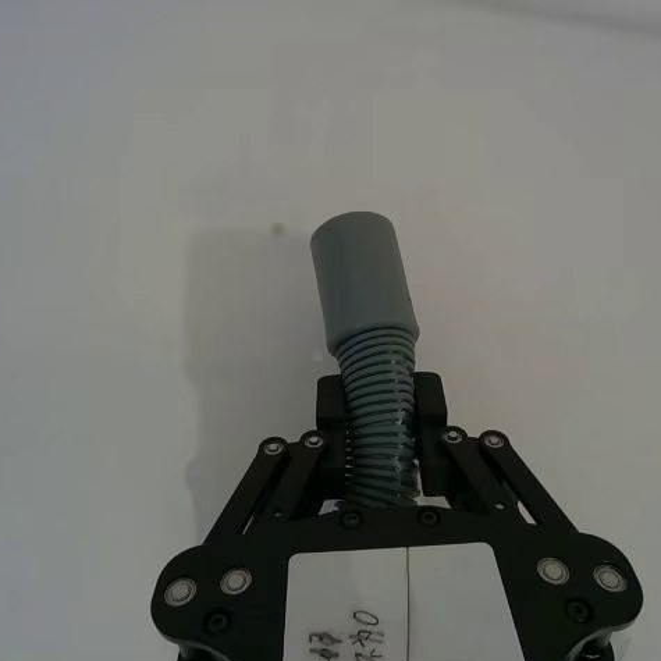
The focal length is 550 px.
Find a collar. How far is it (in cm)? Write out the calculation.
Pixel: (365, 277)
Edges: (318, 289), (405, 274)
Size in pixels = sqrt((405 - 318)^2 + (289 - 274)^2) = 88 px
Physical size ≈ 2.8 cm
Depth = focal length * physical size / size in pixels = 550 * 2.8 / 88 = 17.5 cm
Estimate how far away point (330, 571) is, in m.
0.108
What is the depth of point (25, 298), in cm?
17.6
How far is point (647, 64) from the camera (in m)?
0.216
